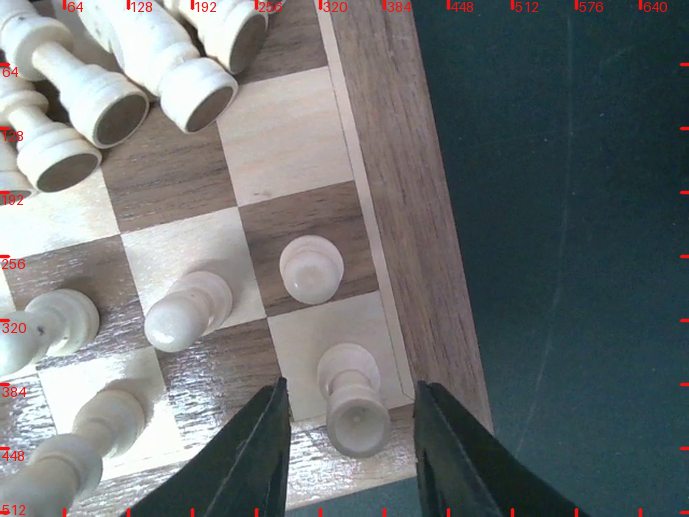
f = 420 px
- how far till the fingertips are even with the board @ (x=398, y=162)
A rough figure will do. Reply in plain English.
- 4 centimeters from the fingertips.
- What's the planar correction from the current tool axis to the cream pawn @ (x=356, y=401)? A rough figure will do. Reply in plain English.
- The offset is 0 centimeters right and 1 centimeter up.
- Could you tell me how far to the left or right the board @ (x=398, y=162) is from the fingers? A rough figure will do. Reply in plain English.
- About 1 centimeter right.
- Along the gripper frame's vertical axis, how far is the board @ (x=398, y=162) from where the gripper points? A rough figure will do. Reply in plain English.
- Approximately 5 centimeters up.
